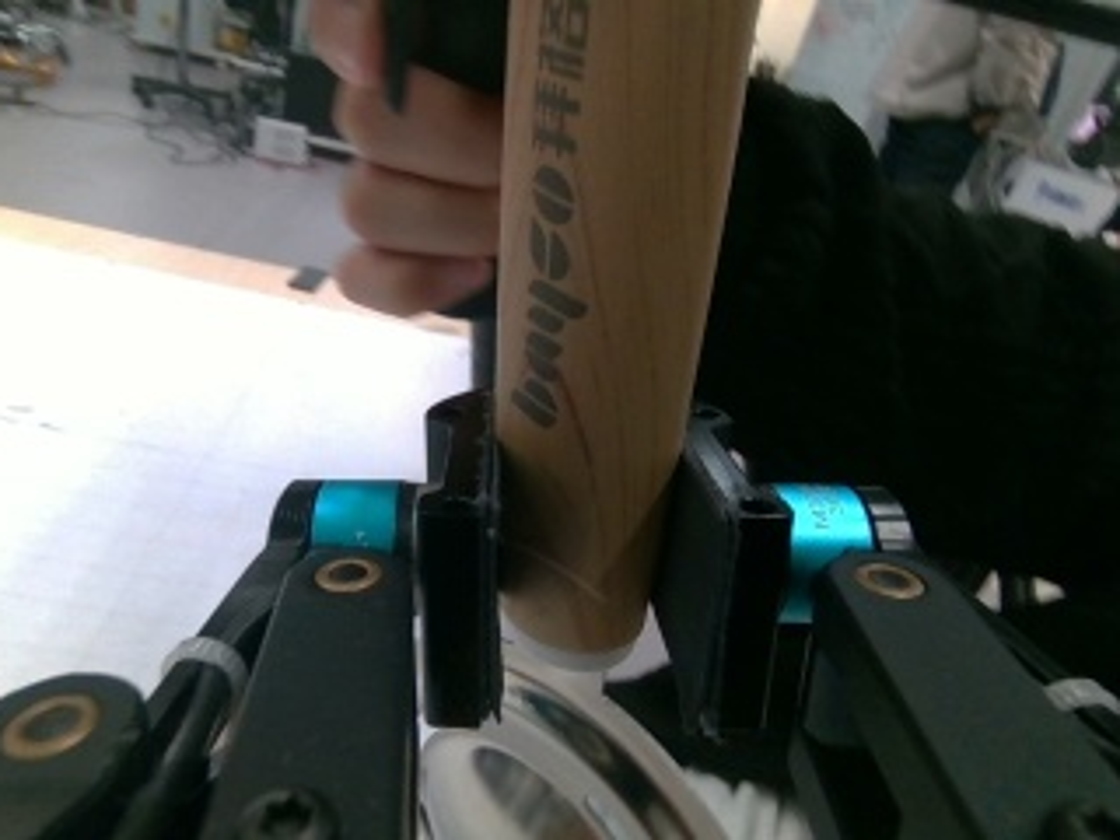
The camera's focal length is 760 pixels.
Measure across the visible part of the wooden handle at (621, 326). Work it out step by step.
True span: about 2.2 cm
Opposite edges: (500, 307), (697, 338)
Span in pixels = sqrt((697 - 500)^2 + (338 - 307)^2) = 199 px
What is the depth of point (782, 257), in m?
0.237
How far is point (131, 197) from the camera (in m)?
2.381
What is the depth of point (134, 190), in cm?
242.8
